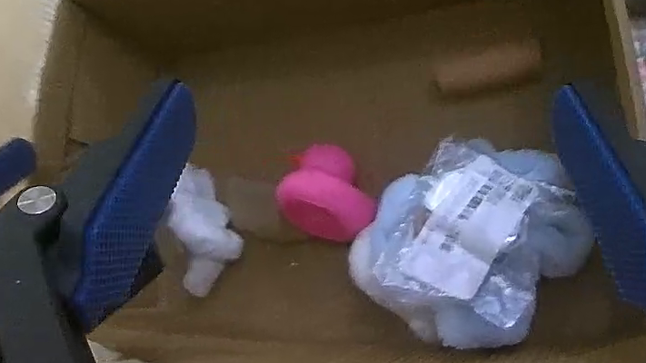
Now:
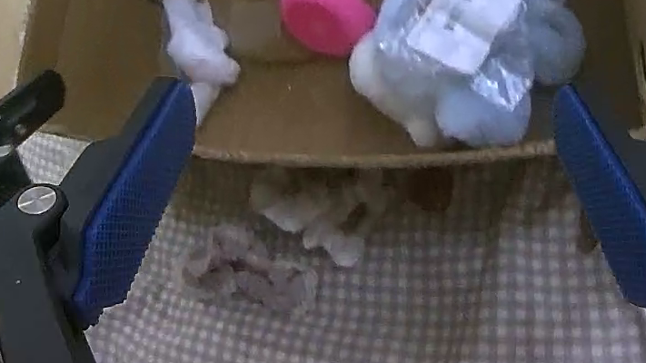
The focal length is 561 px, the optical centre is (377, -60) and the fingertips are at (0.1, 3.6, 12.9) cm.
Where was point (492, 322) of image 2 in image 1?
out of view
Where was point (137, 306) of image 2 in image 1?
out of view
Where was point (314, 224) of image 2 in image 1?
out of view
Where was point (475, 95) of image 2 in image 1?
[474, 314]
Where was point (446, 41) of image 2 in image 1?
[442, 264]
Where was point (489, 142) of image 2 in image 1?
[490, 347]
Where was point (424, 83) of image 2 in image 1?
[422, 299]
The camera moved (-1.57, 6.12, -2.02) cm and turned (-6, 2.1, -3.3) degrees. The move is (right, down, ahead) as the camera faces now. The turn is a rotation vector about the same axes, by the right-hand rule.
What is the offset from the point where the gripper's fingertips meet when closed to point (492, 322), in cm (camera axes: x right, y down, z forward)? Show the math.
Same point in image 1: out of view, so can't triangulate
Estimated depth ~ 18.1 cm
Right of the camera ~ 4.6 cm
Down from the camera ~ 15.2 cm
From the fingertips = (right, down, depth) - fingertips = (4.6, 15.2, 18.1) - (0.1, 3.6, 12.9) = (4.5, 11.6, 5.2) cm
If I closed now, would that point be between the fingertips? no
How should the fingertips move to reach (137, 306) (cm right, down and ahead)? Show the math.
Same point in image 1: out of view, so can't triangulate
Estimated depth ~ 22.6 cm
Right of the camera ~ -12.5 cm
Down from the camera ~ 19.1 cm
From the fingertips = (right, down, depth) - fingertips = (-12.5, 19.1, 22.6) - (0.1, 3.6, 12.9) = (-12.6, 15.5, 9.7) cm
If I closed now, would that point be between the fingertips? no
